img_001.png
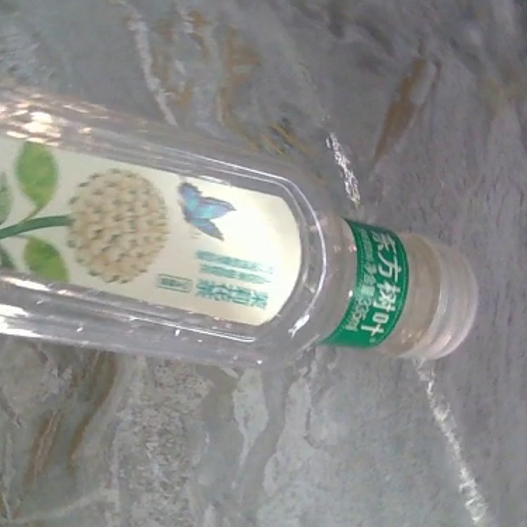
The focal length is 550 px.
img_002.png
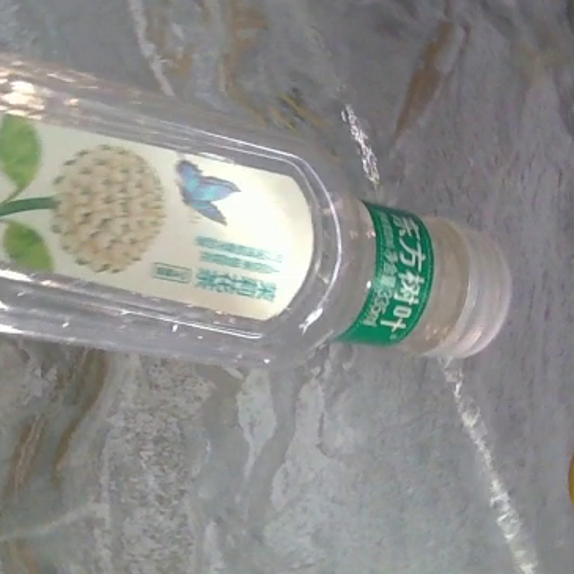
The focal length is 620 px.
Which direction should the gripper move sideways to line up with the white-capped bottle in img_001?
Left.
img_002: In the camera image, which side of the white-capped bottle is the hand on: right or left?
Right.
